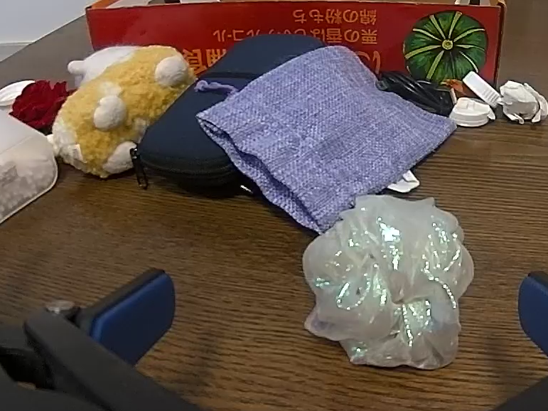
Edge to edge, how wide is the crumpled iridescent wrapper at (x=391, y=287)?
about 5.8 centimetres
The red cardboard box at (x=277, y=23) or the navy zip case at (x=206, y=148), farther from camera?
the red cardboard box
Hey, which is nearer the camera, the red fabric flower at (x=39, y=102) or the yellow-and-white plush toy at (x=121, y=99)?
the yellow-and-white plush toy
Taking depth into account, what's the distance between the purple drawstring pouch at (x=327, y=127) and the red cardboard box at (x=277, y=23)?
about 13.0 centimetres
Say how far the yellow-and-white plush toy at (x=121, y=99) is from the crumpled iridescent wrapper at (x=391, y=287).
about 20.7 centimetres
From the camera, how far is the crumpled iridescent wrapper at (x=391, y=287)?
about 17.0 centimetres
